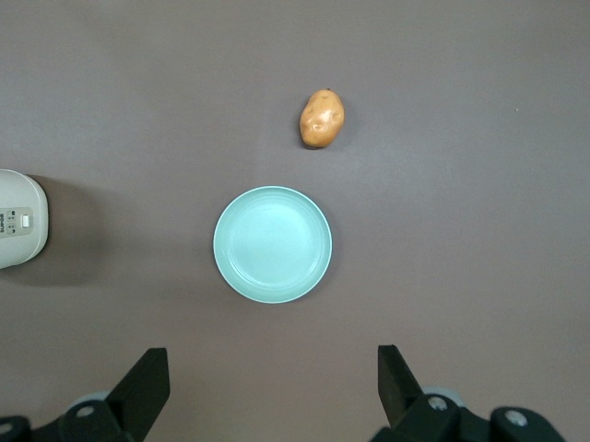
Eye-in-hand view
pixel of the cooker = (17,230)
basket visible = nope
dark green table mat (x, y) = not in the image
